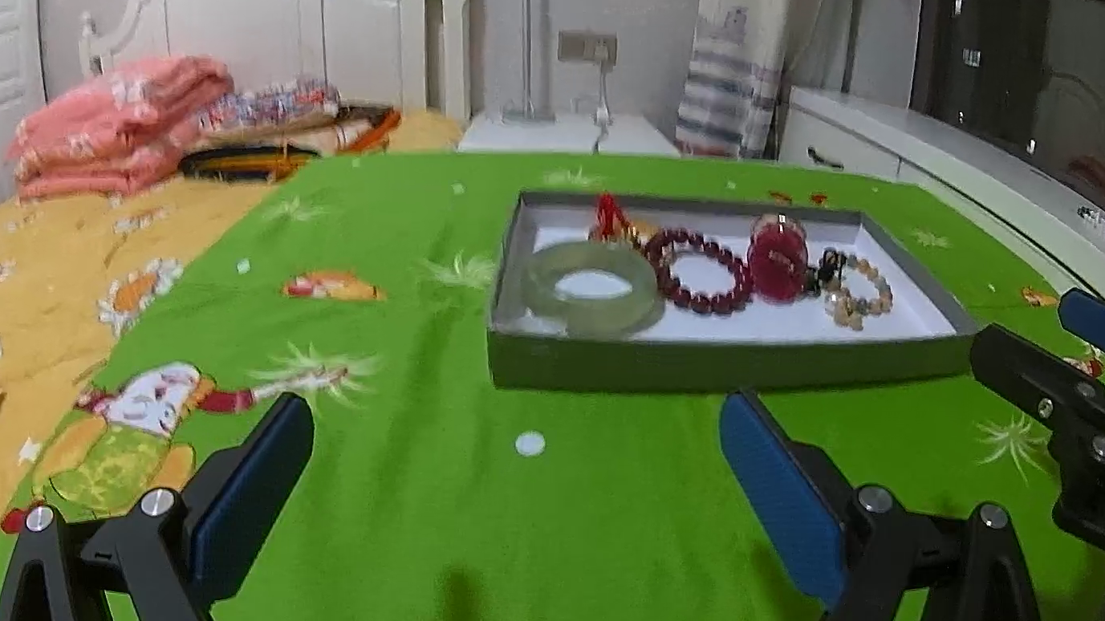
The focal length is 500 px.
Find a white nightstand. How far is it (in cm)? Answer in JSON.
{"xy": [574, 134], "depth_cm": 121.5}
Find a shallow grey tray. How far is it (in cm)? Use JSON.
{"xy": [769, 344], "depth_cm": 20.0}
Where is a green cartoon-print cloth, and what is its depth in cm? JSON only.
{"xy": [569, 558], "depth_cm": 14.9}
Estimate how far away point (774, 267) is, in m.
0.276
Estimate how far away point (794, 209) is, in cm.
34.3
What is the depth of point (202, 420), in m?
0.193
